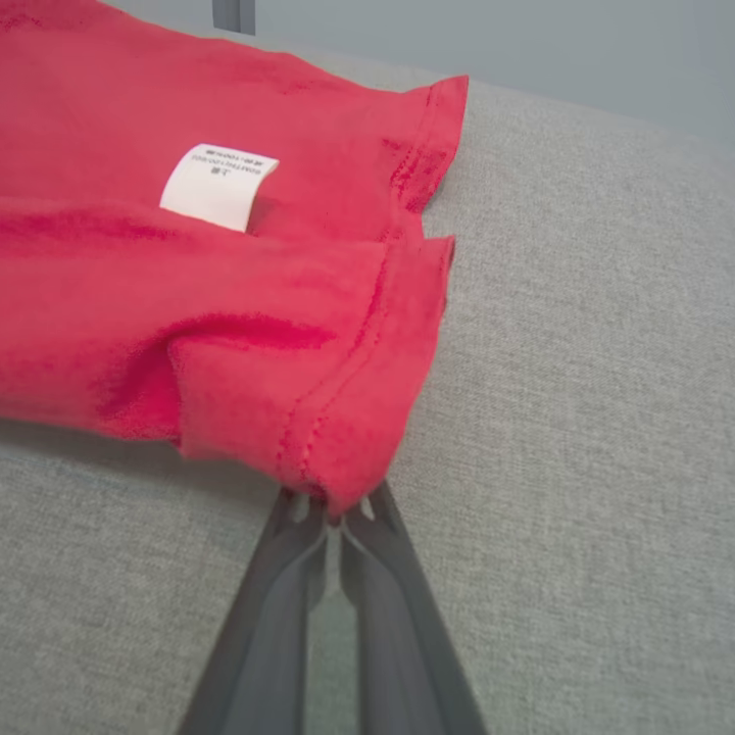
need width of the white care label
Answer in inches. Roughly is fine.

1

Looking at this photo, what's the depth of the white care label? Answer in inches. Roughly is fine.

5

